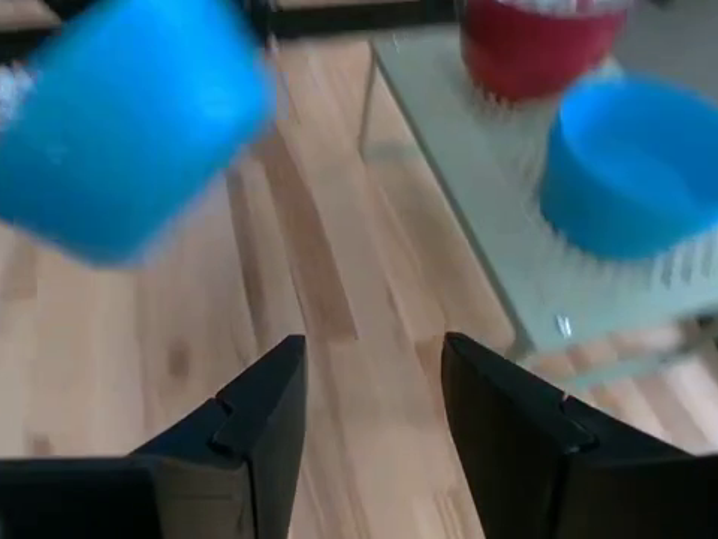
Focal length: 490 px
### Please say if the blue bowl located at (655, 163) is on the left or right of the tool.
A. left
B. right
B. right

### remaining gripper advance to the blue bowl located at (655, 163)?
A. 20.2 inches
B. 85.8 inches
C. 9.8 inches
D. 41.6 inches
C. 9.8 inches

